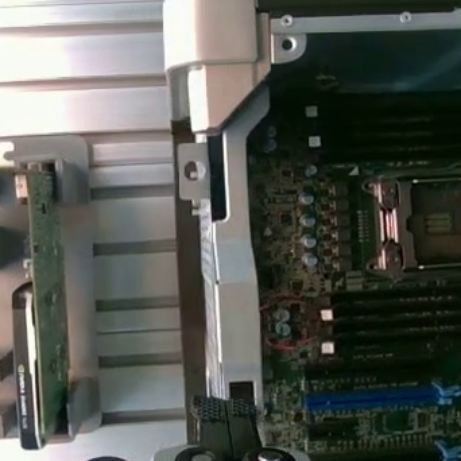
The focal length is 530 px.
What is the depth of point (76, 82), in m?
0.384
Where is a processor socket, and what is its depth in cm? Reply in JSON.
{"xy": [438, 224], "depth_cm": 36.5}
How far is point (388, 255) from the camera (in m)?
0.362
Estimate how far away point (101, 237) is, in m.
0.380
